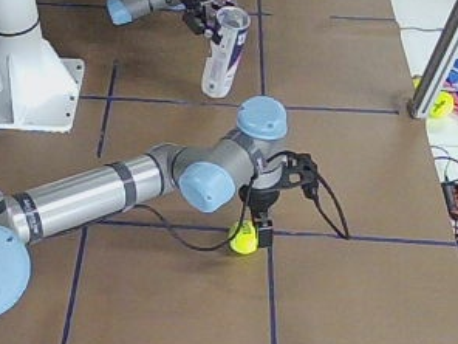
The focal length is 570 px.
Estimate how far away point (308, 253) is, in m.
1.21
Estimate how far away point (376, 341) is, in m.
1.09
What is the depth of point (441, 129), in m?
1.57
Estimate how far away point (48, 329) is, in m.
1.11
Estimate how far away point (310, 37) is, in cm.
163.5
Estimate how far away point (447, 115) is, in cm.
156.6
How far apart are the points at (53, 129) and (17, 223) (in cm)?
64.5
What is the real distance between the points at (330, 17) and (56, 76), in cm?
84.9
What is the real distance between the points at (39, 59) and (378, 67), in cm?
90.9
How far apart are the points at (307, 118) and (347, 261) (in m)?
0.43
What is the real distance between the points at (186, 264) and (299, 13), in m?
0.96
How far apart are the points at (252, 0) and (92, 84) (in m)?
0.61
